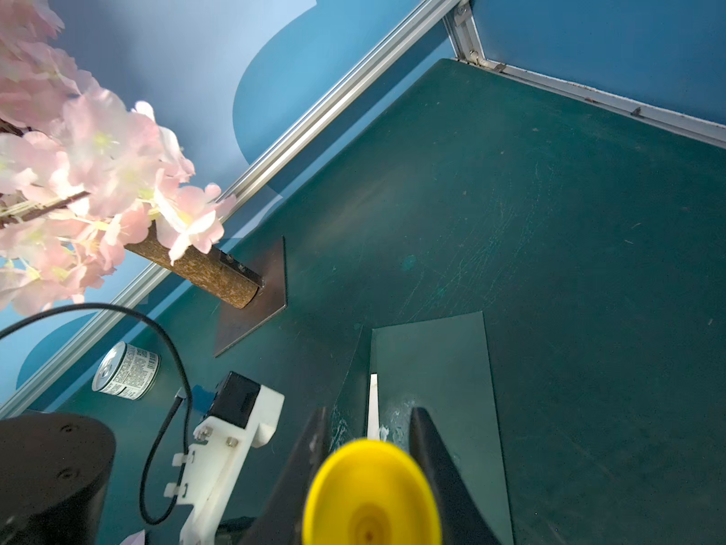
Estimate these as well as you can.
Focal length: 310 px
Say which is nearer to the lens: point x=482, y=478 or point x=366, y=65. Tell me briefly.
Of point x=366, y=65 and point x=482, y=478, the one nearer the lens is point x=482, y=478.
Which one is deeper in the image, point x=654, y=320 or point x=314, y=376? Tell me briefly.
Measured from the camera, the farther of point x=314, y=376 and point x=654, y=320 is point x=314, y=376.
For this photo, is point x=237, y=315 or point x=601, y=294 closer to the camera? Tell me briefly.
Of point x=237, y=315 and point x=601, y=294, the one in front from the camera's view is point x=601, y=294.
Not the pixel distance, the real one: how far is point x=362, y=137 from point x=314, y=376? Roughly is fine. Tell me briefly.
The Euclidean distance from point x=362, y=137 to point x=314, y=376 measures 15 inches.
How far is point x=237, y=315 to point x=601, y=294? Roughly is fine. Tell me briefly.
Point x=601, y=294 lies at a distance from point x=237, y=315 of about 18 inches.
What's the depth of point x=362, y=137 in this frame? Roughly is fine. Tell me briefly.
The z-distance from the camera to point x=362, y=137 is 21 inches.
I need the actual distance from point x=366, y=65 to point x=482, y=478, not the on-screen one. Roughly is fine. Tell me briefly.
Taking depth into account, point x=366, y=65 and point x=482, y=478 are 23 inches apart.
